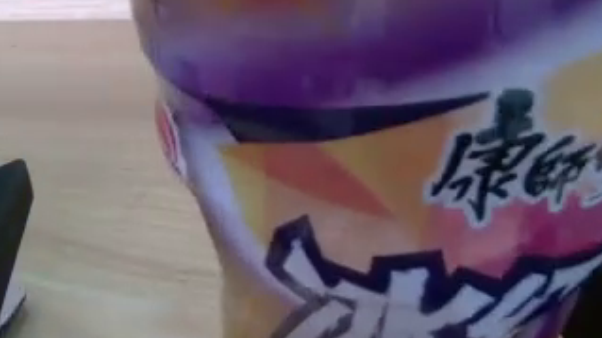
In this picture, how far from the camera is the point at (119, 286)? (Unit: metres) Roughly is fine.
0.24 metres, roughly.

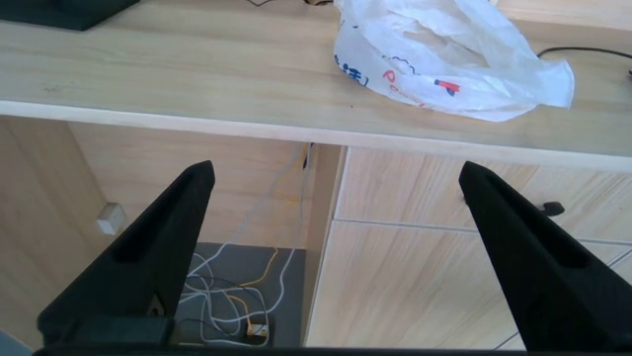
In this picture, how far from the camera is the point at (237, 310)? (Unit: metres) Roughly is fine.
1.10 metres, roughly.

